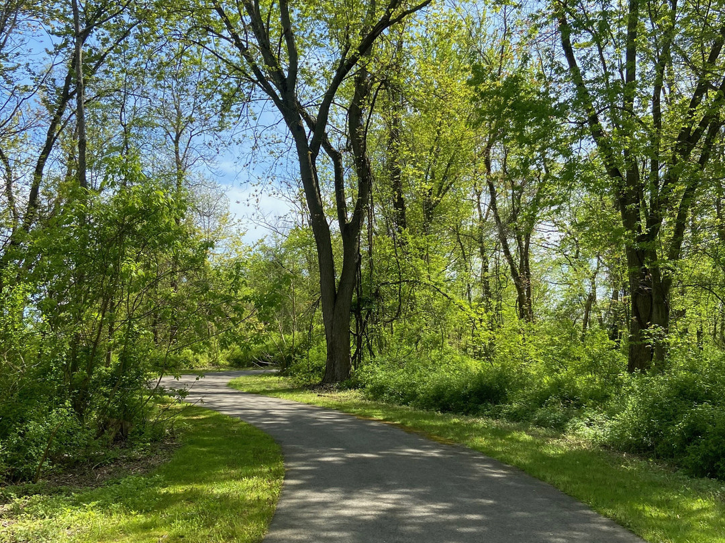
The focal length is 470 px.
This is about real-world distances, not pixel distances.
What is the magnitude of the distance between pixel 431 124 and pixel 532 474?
661 inches

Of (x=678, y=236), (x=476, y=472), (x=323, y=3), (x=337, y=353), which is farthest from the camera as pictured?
(x=337, y=353)

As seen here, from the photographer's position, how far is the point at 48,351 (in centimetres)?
731

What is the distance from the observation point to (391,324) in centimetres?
1986

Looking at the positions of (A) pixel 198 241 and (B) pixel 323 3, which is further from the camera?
(B) pixel 323 3

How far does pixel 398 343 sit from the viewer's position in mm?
19328

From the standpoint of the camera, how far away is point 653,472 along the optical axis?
6906mm

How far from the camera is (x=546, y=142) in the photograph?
11523 mm

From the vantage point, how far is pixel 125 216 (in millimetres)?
7684

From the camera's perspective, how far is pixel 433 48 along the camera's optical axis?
17.6 meters

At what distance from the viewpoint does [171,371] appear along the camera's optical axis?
352 inches

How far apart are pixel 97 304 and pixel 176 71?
10444mm

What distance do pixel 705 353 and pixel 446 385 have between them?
618cm

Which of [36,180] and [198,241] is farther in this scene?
[36,180]

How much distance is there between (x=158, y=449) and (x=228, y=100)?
1203 cm

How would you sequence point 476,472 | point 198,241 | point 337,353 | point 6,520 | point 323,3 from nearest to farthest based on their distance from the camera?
point 6,520, point 476,472, point 198,241, point 323,3, point 337,353

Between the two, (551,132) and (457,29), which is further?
(457,29)

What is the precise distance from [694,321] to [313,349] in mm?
15211

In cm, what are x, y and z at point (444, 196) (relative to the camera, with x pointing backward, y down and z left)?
(-2566, -406, -442)

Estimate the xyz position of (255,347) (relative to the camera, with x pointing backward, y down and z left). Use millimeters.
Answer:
(-9289, 1483, 2102)

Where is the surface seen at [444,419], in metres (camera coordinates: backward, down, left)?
(-11.34, 3.55, -1.97)

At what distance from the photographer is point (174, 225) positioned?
8.62 m

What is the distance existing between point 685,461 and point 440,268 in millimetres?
13972
